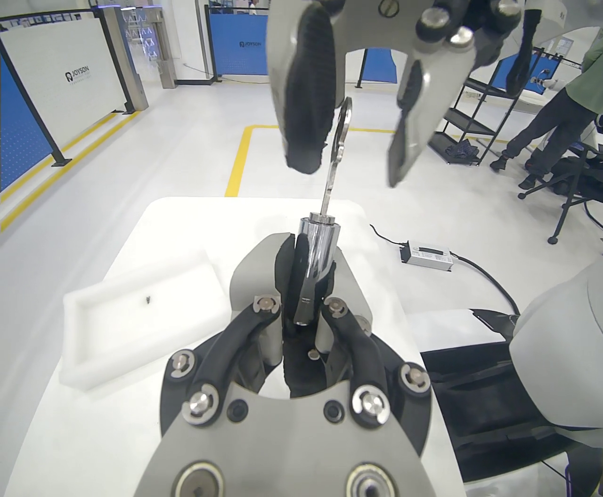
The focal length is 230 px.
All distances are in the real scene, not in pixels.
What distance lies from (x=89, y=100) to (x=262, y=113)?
2038 millimetres

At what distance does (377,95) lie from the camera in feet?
13.071

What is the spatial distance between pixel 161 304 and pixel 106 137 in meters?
3.127

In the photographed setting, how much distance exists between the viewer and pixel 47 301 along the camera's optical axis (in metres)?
1.068

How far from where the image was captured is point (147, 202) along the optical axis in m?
1.656

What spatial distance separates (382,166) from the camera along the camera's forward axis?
7.211 ft

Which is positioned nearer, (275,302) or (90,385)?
(275,302)

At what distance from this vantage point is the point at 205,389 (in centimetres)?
6.0

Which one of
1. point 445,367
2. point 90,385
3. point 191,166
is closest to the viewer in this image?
point 90,385

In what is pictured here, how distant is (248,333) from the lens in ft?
0.256

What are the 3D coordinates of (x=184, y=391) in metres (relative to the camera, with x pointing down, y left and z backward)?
(0.041, 0.031, -0.065)

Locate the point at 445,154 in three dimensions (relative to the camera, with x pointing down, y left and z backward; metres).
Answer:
(-1.054, -1.690, -2.344)

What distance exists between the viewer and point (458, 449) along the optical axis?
0.543 m

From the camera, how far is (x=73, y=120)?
2.152 m

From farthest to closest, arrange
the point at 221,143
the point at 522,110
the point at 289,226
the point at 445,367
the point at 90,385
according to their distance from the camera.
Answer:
the point at 522,110 > the point at 221,143 > the point at 445,367 > the point at 289,226 > the point at 90,385

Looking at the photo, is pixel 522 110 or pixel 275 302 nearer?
pixel 275 302

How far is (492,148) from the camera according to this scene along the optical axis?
262.9 centimetres

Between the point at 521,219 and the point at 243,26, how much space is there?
16.714ft

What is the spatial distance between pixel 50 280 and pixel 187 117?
2.675 metres

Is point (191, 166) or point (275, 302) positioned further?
point (191, 166)

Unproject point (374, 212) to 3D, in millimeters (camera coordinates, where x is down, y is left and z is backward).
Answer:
(-306, -649, -1692)

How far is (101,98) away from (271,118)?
2.062 m

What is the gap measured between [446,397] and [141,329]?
80.4cm
